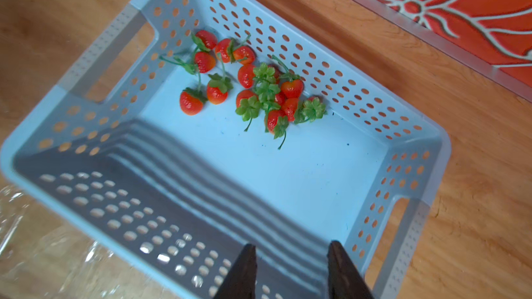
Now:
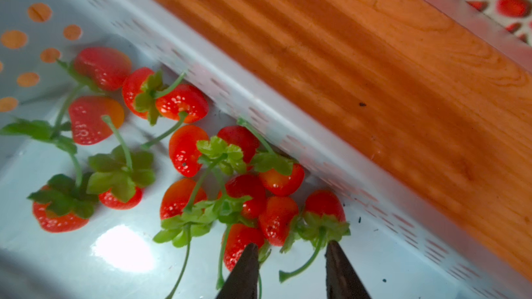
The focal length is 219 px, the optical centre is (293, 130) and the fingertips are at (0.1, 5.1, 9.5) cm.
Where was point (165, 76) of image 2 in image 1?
[234, 43]
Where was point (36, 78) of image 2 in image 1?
[180, 42]
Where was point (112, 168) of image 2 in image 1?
[217, 78]
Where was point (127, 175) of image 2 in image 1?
[223, 82]
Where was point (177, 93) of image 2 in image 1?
[243, 48]
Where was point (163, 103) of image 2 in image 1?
[237, 52]
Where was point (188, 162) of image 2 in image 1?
[248, 79]
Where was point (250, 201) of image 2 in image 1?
[279, 95]
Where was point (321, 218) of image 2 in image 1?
[312, 102]
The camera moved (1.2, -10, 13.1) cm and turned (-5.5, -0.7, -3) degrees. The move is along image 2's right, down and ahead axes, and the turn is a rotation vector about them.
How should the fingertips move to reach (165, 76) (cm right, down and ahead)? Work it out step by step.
In image 1: (234, 43)
Lens distortion: small
Corrected for the turn = (234, 43) rotated by (5.5, 0.7, 3) degrees = (240, 15)
Disparity in x = 240 − 165 = 75 px
Pixels from centre = 240 − 293 = -53 px
Depth = (focal length × move right − pixels from centre × move ahead) / disparity = (219 × 1.2 − (-53) × 13.1) / 75 = (262.8 − (-694.3)) / 75 = 957.1 / 75 = 12.8 cm
Right of the camera ≈ -7.5 cm
Down from the camera ≈ -2.9 cm
Offset = (right, down, depth) − fingertips = (-7.5, -2.9, 12.8) − (0.1, 5.1, 9.5) = (-7.6, -8.0, 3.3) cm
Between the fingers? no
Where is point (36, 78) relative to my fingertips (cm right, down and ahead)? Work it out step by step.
In image 1: (180, 42)
Lens distortion: small
Corrected for the turn = (180, 42) rotated by (5.5, 0.7, 3) degrees = (184, 11)
Disparity in x = 184 − 36 = 148 px
Pixels from centre = 184 − 293 = -109 px
Depth = (focal length × move right − pixels from centre × move ahead) / disparity = (219 × 1.2 − (-109) × 13.1) / 148 = (262.8 − (-1427.9)) / 148 = 1690.7 / 148 = 11.4 cm
Right of the camera ≈ -13.4 cm
Down from the camera ≈ -2.5 cm
Offset = (right, down, depth) − fingertips = (-13.4, -2.5, 11.4) − (0.1, 5.1, 9.5) = (-13.5, -7.6, 1.9) cm
Between the fingers? no
